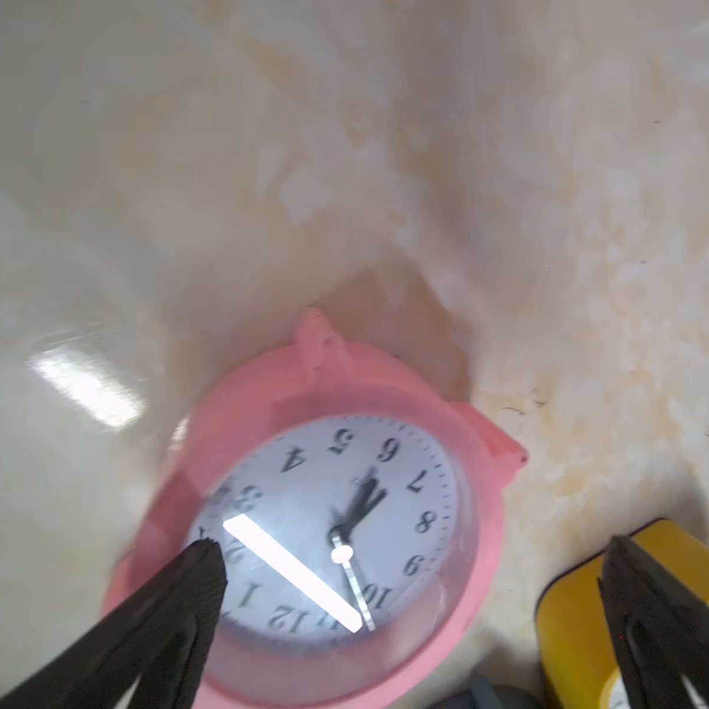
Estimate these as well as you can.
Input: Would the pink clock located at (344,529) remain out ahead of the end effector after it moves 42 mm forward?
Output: No
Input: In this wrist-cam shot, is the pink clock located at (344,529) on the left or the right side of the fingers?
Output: left
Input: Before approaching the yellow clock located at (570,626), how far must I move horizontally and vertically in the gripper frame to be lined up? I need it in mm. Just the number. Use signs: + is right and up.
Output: (74, -101)
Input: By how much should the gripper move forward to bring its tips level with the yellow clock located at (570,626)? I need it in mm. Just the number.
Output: 42
